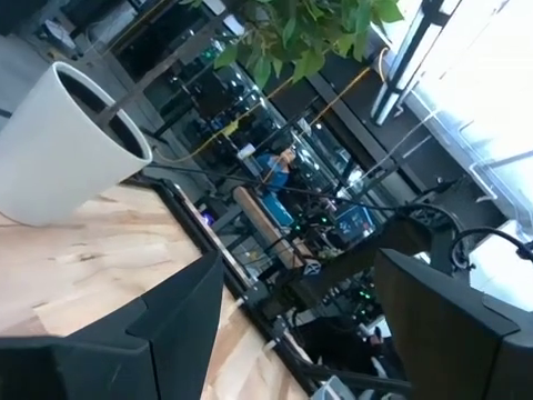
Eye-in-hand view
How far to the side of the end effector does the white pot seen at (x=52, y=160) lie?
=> Left 8.5 inches.
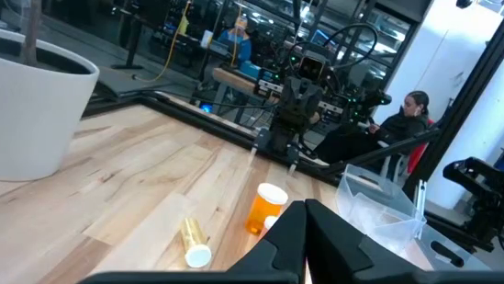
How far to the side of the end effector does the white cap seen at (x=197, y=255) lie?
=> Left 3.8 inches.
